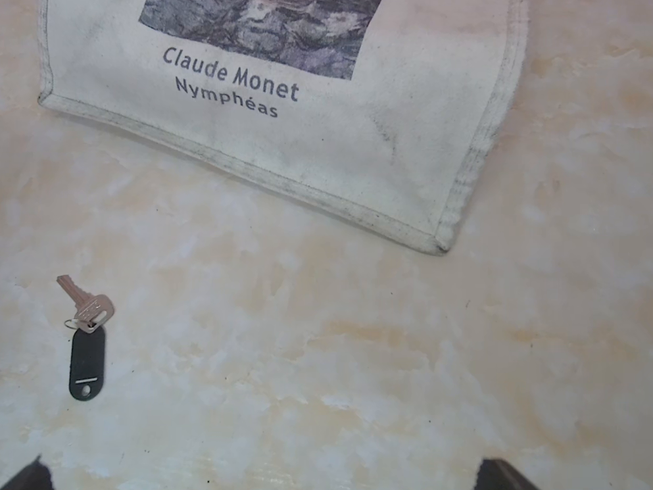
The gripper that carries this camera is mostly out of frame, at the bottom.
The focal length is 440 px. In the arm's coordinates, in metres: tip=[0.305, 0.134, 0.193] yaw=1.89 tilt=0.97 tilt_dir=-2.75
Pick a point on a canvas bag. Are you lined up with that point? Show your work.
Canvas bag: at (311, 69)
Where the gripper would land, going straight down: (292, 489)
Error right in the image ≈ 0.025 m
Error up in the image ≈ 0.226 m
Image right, in the arm's axes = (cos(yaw), sin(yaw)) = (cos(1.89), sin(1.89)) = (-0.314, 0.949)
Image up, in the arm's axes = (-sin(yaw), cos(yaw)) = (-0.949, -0.314)
Move = error right * image right + error up * image up = 0.025 * (-0.314, 0.949) + 0.226 * (-0.949, -0.314) = (-0.222, -0.047) m
New position = tip + move = (0.305, 0.134) + (-0.222, -0.047) = (0.083, 0.087) m
Length of the move = sqrt((-0.222)^2 + (-0.047)^2) = 0.227 m
Lined up (within 0.02 m)? 0.227 >= 0.02, so no
